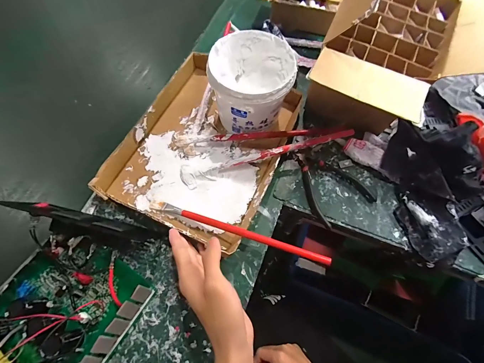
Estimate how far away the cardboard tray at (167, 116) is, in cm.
40.2
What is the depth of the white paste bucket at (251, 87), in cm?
39.1
